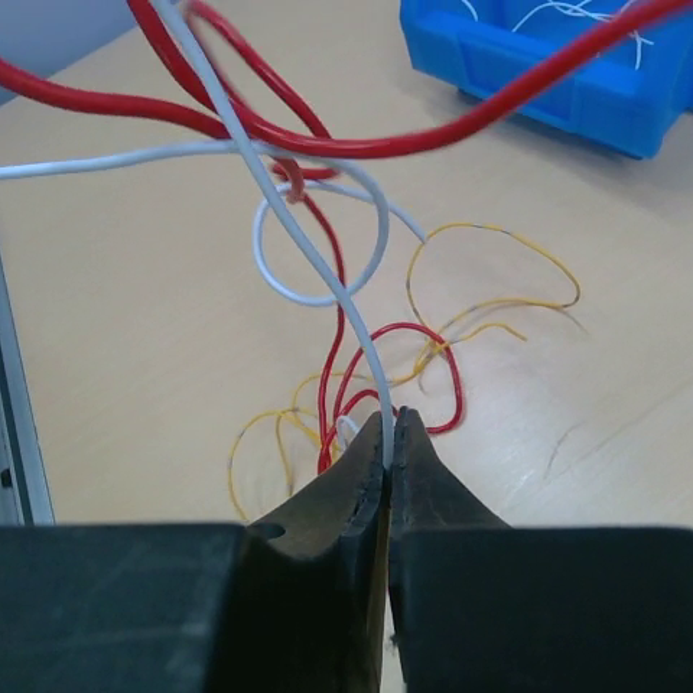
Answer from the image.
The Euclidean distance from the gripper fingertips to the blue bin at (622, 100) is 18 centimetres.
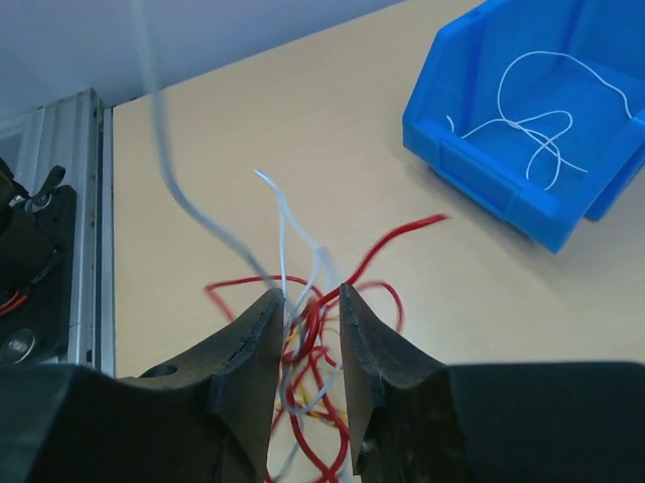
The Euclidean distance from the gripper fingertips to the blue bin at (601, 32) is 41 centimetres.
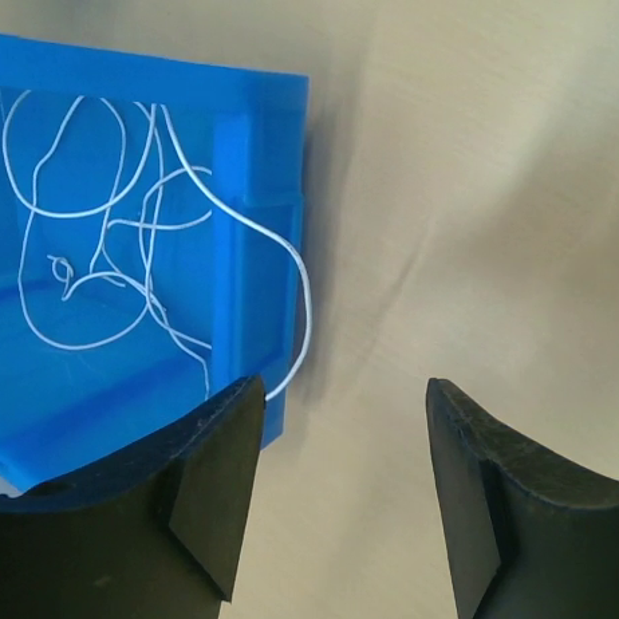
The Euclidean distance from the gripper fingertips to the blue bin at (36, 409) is 14 centimetres.
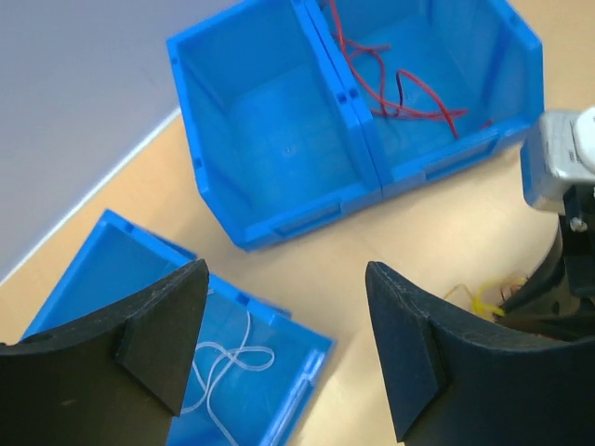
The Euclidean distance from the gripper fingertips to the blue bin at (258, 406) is 26 centimetres.
